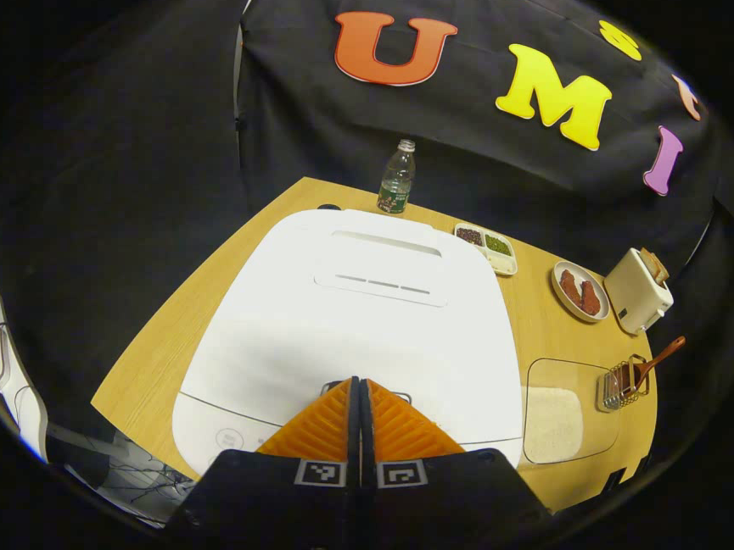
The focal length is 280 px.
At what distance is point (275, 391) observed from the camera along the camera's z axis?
0.467 feet

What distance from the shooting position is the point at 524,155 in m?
0.595

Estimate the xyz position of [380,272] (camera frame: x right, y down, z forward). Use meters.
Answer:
(0.012, -0.002, 0.230)

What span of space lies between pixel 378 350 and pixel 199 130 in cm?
82.5

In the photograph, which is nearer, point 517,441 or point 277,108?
point 517,441

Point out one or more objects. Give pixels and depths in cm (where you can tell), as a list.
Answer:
- white rice cooker (369,306): 20.3 cm
- white toaster (639,289)
- water bottle (396,178)
- wooden spoon (652,363)
- wire chopstick holder (617,385)

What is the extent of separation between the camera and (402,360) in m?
0.172

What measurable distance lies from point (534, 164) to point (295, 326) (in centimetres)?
77.9

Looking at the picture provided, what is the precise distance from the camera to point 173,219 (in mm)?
658

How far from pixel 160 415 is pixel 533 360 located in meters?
0.551

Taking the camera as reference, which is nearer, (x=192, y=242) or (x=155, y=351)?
(x=155, y=351)

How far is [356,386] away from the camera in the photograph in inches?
5.35

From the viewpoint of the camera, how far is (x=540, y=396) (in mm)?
312

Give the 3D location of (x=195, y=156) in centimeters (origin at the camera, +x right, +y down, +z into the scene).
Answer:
(-50.7, -39.9, 61.0)

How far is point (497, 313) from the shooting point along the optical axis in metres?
0.207

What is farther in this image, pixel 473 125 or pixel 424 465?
pixel 473 125

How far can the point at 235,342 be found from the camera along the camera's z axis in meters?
0.160

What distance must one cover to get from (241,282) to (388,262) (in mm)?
127
